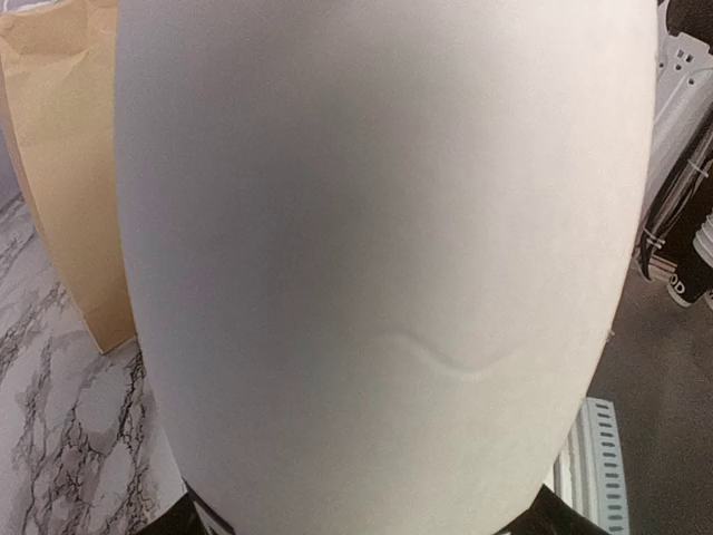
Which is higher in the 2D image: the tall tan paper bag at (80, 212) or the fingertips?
the tall tan paper bag at (80, 212)
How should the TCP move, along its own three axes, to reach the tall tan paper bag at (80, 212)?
7.4 inches to the left, then 1.7 inches up, then 5.2 inches forward
